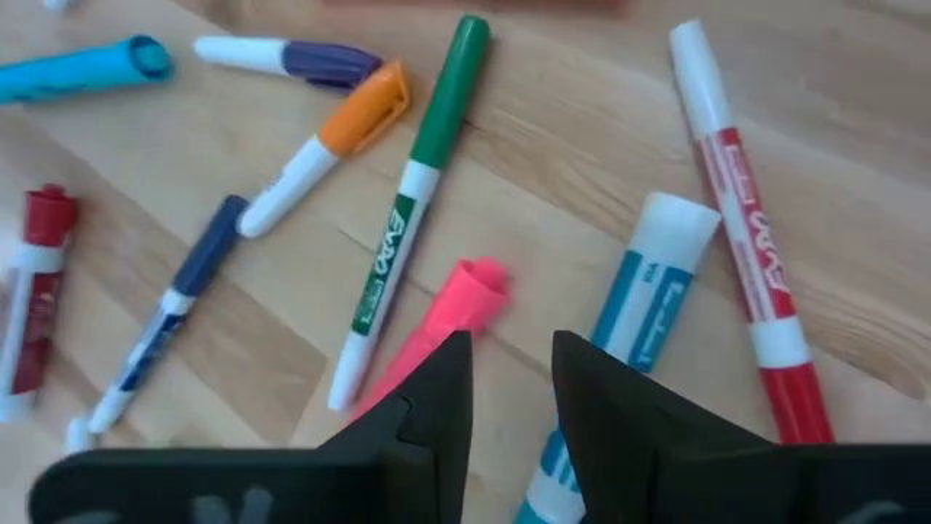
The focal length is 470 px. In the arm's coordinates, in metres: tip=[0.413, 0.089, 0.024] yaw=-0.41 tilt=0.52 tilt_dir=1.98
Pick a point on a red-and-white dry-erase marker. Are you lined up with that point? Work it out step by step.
Red-and-white dry-erase marker: pixel (783, 357)
Spot straight below the gripper: (548, 323)
Error right in the image ≈ 0.060 m
Error up in the image ≈ -0.003 m
Image right, in the arm's axes = (cos(yaw), sin(yaw)) = (cos(-0.41), sin(-0.41)) = (0.917, -0.399)
Image up, in the arm's axes = (-sin(yaw), cos(yaw)) = (0.399, 0.917)
Move = error right * image right + error up * image up = 0.060 * (0.917, -0.399) + (-0.003) * (0.399, 0.917) = (0.054, -0.027) m
Target = tip + move = (0.413, 0.089) + (0.054, -0.027) = (0.467, 0.062) m
Distance to move = sqrt(0.054^2 + (-0.027)^2) = 0.060 m
Lined up (within 0.02 m)? 0.060 >= 0.02, so no
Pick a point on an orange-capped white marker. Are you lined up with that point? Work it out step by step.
Orange-capped white marker: pixel (376, 102)
Spot straight below the gripper: (548, 323)
Error right in the image ≈ -0.055 m
Error up in the image ≈ 0.071 m
Image right, in the arm's axes = (cos(yaw), sin(yaw)) = (cos(-0.41), sin(-0.41)) = (0.917, -0.399)
Image up, in the arm's axes = (-sin(yaw), cos(yaw)) = (0.399, 0.917)
Move = error right * image right + error up * image up = -0.055 * (0.917, -0.399) + 0.071 * (0.399, 0.917) = (-0.022, 0.087) m
Target = tip + move = (0.413, 0.089) + (-0.022, 0.087) = (0.391, 0.176) m
Distance to move = sqrt((-0.022)^2 + 0.087^2) = 0.090 m
Lined up (within 0.02 m)? 0.090 >= 0.02, so no
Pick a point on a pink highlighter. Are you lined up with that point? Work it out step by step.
Pink highlighter: pixel (470, 300)
Spot straight below the gripper: (548, 323)
Error right in the image ≈ -0.020 m
Error up in the image ≈ 0.008 m
Image right, in the arm's axes = (cos(yaw), sin(yaw)) = (cos(-0.41), sin(-0.41)) = (0.917, -0.399)
Image up, in the arm's axes = (-sin(yaw), cos(yaw)) = (0.399, 0.917)
Move = error right * image right + error up * image up = -0.020 * (0.917, -0.399) + 0.008 * (0.399, 0.917) = (-0.015, 0.015) m
Target = tip + move = (0.413, 0.089) + (-0.015, 0.015) = (0.398, 0.104) m
Distance to move = sqrt((-0.015)^2 + 0.015^2) = 0.021 m
Lined up (within 0.02 m)? 0.021 >= 0.02, so no
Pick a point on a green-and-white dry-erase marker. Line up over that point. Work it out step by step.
Green-and-white dry-erase marker: pixel (438, 133)
Spot straight below the gripper: (548, 323)
Error right in the image ≈ -0.032 m
Error up in the image ≈ 0.059 m
Image right, in the arm's axes = (cos(yaw), sin(yaw)) = (cos(-0.41), sin(-0.41)) = (0.917, -0.399)
Image up, in the arm's axes = (-sin(yaw), cos(yaw)) = (0.399, 0.917)
Move = error right * image right + error up * image up = -0.032 * (0.917, -0.399) + 0.059 * (0.399, 0.917) = (-0.006, 0.067) m
Target = tip + move = (0.413, 0.089) + (-0.006, 0.067) = (0.407, 0.156) m
Distance to move = sqrt((-0.006)^2 + 0.067^2) = 0.067 m
Lined up to begin with (within 0.02 m)? 0.067 >= 0.02, so no
